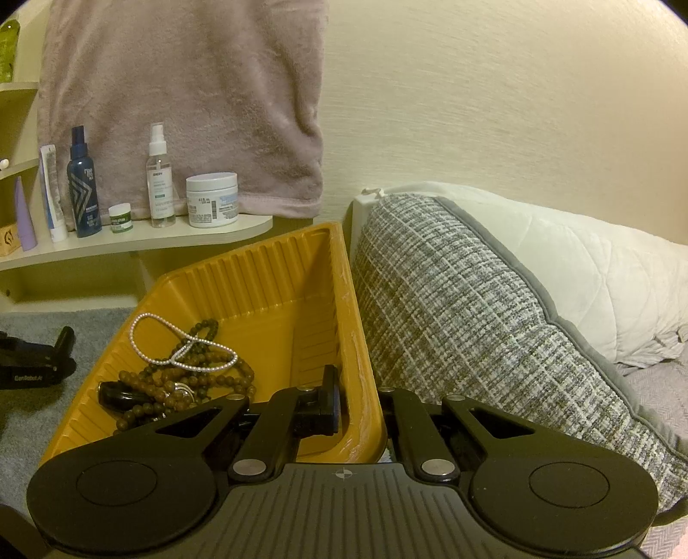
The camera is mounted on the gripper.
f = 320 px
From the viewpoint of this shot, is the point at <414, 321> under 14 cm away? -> No.
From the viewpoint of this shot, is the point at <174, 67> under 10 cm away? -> No.
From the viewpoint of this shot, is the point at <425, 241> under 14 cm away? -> No.
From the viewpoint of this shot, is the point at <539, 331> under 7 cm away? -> No.
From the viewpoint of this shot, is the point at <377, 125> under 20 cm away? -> No.
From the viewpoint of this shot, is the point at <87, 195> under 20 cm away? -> No.
